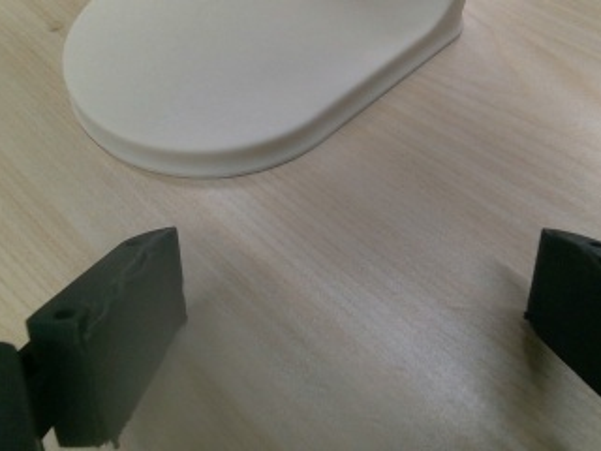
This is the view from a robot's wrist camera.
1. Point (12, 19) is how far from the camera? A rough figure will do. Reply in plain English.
Relative to the camera, point (12, 19) sits at a depth of 164 millimeters.
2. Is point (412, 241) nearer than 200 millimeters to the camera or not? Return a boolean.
True
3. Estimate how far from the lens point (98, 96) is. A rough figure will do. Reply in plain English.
The scene depth at point (98, 96) is 129 millimeters.
